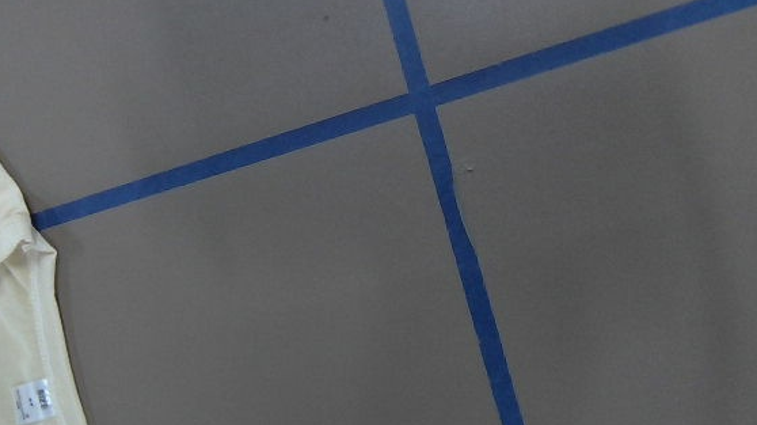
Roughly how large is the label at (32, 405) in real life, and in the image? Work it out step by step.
True size ≈ 2.1 cm
Edges: (27, 383), (37, 422)
Apparent size = √((37 − 27)² + (422 − 383)²) = 40 px
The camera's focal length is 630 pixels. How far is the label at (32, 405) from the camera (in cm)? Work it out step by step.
Depth = focal length × true size ÷ apparent size = 630 × 2.1 ÷ 40 = 33.1 cm
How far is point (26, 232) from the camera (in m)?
0.322
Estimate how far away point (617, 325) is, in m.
0.272
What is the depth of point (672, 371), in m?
0.267
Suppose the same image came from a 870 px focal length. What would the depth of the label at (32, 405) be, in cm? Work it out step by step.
Depth = focal length × true size ÷ apparent size = 870 × 2.1 ÷ 40 = 45.7 cm
